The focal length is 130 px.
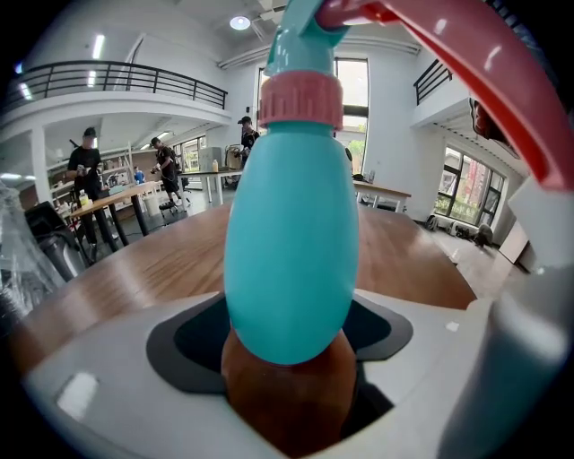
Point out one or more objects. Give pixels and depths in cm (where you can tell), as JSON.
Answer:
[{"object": "pink trigger", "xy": [343, 12]}, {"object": "teal egg-shaped plastic spray bottle", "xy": [291, 241], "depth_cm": 6.2}]

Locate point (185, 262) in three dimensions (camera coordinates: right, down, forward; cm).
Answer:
(-13.2, 4.8, 14.9)

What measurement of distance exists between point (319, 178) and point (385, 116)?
439.0 centimetres

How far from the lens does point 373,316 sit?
6.5cm

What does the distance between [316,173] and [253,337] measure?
0.363ft

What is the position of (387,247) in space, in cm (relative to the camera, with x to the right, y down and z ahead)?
(18.1, 4.0, 21.0)

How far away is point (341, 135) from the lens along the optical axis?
3.243 m

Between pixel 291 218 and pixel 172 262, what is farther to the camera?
pixel 172 262

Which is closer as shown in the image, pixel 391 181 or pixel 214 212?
pixel 214 212

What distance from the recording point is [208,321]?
6.8 centimetres

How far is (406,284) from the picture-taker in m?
0.132

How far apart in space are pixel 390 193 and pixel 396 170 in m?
2.966

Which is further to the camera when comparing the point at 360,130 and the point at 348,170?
the point at 360,130

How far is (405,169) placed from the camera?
2.724 metres

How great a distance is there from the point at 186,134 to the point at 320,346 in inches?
276.10

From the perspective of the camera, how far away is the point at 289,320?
6.6 centimetres

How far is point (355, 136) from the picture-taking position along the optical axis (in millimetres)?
3111

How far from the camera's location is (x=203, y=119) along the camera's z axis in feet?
9.749
